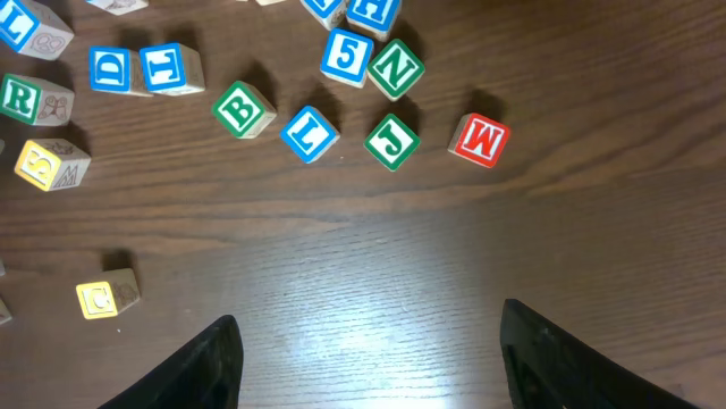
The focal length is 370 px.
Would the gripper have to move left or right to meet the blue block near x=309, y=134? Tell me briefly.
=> Easy: left.
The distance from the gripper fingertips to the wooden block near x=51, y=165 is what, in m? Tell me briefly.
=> My estimate: 0.306 m.
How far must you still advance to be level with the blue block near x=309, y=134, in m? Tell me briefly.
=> Around 0.186 m forward.
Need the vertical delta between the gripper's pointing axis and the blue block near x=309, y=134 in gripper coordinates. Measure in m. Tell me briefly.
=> Estimate: 0.006 m up.
